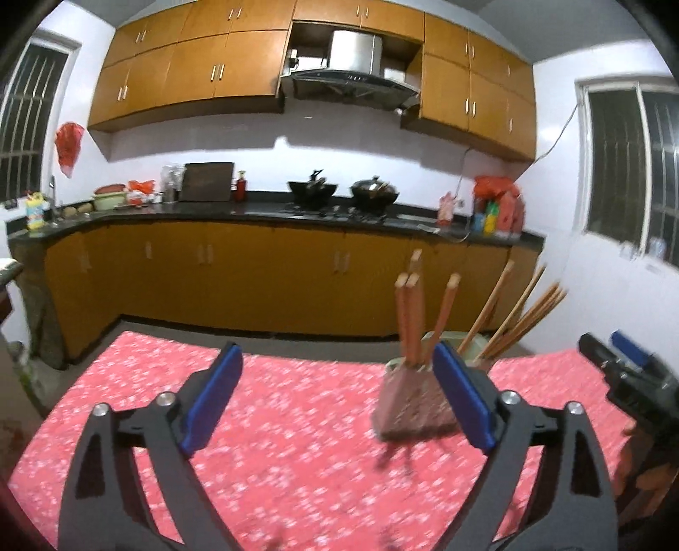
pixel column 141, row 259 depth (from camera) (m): 1.275
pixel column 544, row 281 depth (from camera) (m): 1.543
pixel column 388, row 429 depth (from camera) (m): 0.295
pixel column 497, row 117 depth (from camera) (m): 1.416
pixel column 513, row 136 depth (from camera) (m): 1.475
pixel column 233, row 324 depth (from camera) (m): 1.497
